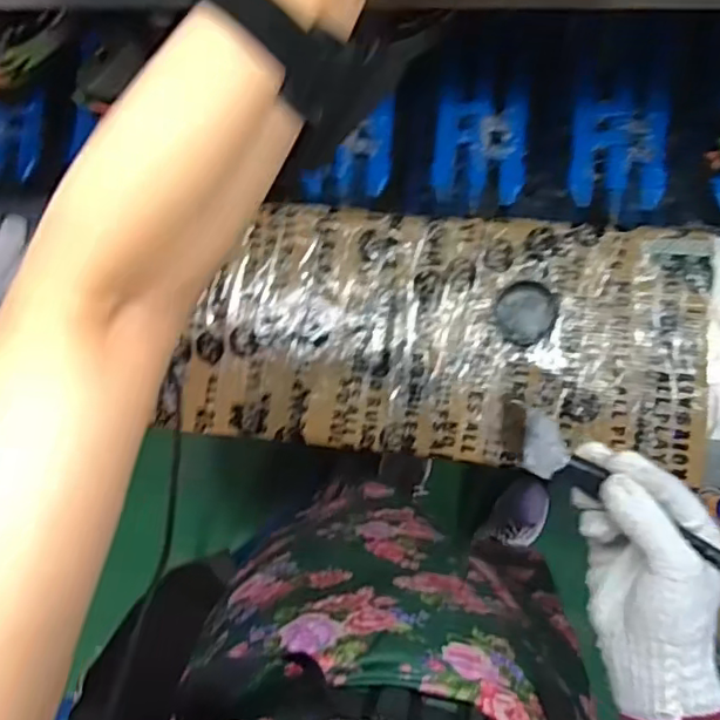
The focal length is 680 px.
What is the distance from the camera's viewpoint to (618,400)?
25.36 inches

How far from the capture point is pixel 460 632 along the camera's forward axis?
18.01 inches

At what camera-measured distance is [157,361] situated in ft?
0.948

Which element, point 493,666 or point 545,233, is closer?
point 493,666

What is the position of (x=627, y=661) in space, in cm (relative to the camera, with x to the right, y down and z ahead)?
(16.0, 18.0, 40.7)

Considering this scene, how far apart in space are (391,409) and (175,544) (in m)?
0.853

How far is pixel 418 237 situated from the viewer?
0.682m

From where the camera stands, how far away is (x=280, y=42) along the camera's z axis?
0.687 metres

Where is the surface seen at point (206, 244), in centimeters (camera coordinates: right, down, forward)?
(-6.4, -4.8, 28.4)

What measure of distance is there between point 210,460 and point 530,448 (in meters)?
1.041

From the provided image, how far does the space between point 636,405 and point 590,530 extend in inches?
9.85

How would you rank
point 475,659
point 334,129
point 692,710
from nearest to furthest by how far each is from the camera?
1. point 692,710
2. point 475,659
3. point 334,129

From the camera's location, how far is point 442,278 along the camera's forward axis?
0.677 meters

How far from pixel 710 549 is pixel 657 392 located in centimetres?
25.2

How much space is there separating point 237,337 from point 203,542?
2.614 feet

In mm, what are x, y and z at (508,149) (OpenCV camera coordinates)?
(153, -217, 706)

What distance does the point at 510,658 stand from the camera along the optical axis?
1.500 ft

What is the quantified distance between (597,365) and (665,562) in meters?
0.287

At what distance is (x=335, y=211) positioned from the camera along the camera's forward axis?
0.703 metres

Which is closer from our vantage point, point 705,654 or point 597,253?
point 705,654

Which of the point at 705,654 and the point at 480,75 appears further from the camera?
the point at 480,75

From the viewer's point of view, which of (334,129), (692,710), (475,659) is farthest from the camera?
(334,129)

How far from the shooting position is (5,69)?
29.13 inches
